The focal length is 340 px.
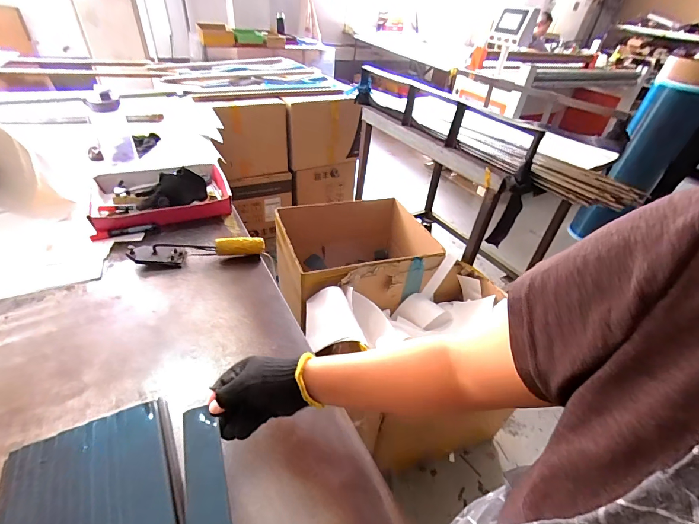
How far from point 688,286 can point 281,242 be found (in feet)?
4.053

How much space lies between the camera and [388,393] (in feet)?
1.270

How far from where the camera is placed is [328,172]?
2.065 m

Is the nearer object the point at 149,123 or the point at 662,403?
the point at 662,403

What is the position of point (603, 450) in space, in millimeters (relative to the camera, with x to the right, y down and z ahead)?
(129, 95, 173)

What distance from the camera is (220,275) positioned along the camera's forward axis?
709mm

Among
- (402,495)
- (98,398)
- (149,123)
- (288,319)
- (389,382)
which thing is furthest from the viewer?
(149,123)

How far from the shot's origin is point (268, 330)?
0.606m

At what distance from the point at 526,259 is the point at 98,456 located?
2.667 metres

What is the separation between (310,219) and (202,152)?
52.2 cm

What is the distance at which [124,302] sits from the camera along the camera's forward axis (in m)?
0.627

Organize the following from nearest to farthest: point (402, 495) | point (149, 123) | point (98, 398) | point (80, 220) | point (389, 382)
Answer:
point (389, 382), point (98, 398), point (80, 220), point (402, 495), point (149, 123)

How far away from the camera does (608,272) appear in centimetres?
18.5

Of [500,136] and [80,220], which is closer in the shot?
[80,220]

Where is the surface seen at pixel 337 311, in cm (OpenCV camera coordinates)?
(-3.5, 14.4, 99.4)

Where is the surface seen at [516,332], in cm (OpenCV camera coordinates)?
(11.3, 4.8, 23.1)

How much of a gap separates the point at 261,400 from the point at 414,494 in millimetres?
956

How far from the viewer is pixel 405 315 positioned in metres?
1.234

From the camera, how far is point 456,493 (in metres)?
1.130

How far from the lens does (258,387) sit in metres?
0.397

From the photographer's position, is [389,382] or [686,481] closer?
[686,481]

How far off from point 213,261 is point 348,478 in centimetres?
50.2

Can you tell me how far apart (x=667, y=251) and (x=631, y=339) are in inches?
1.76
